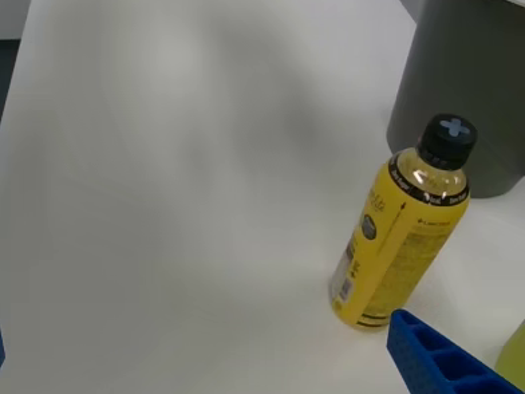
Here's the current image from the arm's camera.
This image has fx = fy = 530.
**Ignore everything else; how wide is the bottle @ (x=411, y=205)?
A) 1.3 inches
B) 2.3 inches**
B) 2.3 inches

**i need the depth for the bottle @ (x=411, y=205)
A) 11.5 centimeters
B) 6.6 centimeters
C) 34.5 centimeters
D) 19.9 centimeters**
C) 34.5 centimeters

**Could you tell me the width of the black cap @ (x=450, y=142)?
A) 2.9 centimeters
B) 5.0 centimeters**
A) 2.9 centimeters

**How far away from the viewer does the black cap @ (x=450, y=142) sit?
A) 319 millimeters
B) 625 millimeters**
A) 319 millimeters

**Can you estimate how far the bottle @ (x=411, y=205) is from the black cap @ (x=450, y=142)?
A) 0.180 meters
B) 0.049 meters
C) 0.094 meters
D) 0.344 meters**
B) 0.049 meters

